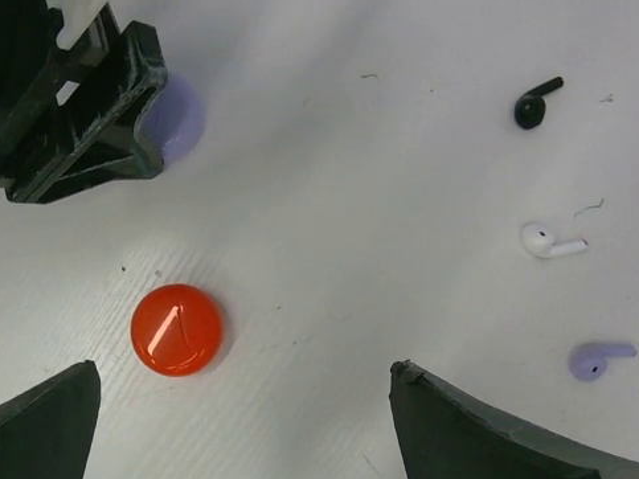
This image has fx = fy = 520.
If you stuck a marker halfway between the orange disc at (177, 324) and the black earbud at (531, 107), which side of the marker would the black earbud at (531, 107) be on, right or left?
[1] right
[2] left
1
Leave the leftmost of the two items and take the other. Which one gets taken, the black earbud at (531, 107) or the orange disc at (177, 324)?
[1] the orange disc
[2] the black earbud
2
